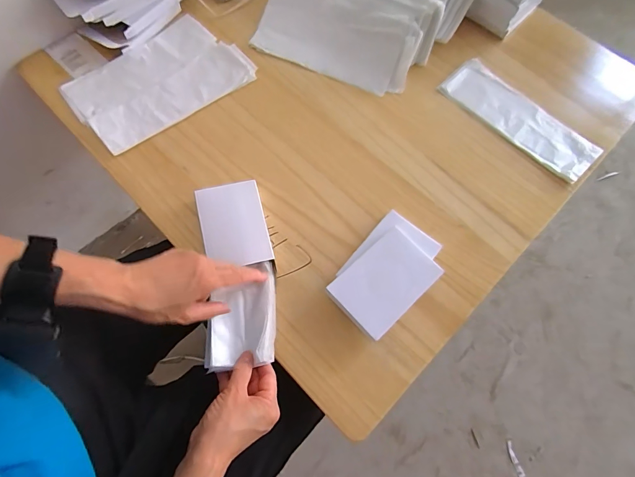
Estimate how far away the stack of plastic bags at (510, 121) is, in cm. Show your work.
Endpoints: (454, 72), (588, 169)
Real size ≈ 26.1 cm
Size in pixels = sqrt((588 - 454)^2 + (169 - 72)^2) = 165 px
Focal length ≈ 350 px
Depth = focal length * real size / size in pixels = 350 * 26.1 / 165 = 55.4 cm
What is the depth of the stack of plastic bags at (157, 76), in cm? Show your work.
Endpoints: (90, 127), (232, 44)
Real size ≈ 26.3 cm
Size in pixels = sqrt((232 - 90)^2 + (127 - 44)^2) = 164 px
Depth = focal length * real size / size in pixels = 350 * 26.3 / 164 = 56.1 cm
